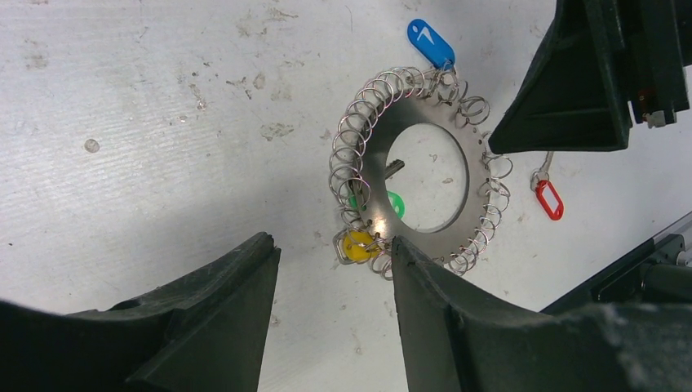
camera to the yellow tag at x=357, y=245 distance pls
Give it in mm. About 248mm.
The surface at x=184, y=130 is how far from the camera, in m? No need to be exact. 0.21m from the camera.
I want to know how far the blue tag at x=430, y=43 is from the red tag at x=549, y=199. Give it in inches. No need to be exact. Straight line: 8in.
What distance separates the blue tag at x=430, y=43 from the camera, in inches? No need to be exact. Maybe 11in.
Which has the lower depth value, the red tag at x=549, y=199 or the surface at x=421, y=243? Closer: the surface at x=421, y=243
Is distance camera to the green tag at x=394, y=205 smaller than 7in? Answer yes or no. No.
